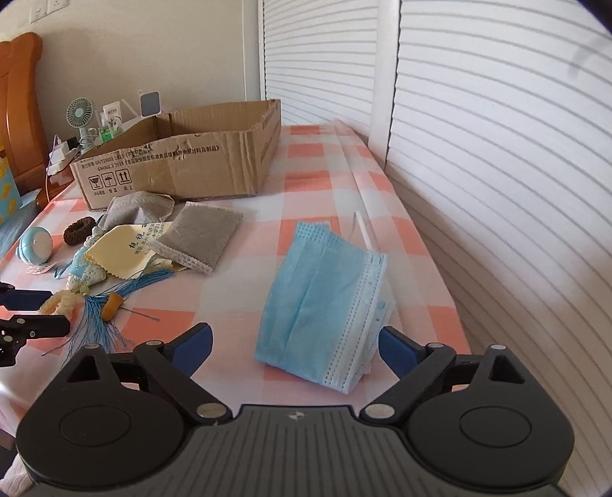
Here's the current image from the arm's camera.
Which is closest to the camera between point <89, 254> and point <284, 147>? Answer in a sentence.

Point <89, 254> sits closer.

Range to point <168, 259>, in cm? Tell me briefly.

22.5 cm from the camera.

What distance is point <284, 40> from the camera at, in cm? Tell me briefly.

Somewhere near 69.0 cm.

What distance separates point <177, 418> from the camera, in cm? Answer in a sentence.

Point <177, 418> sits about 5.1 cm away.

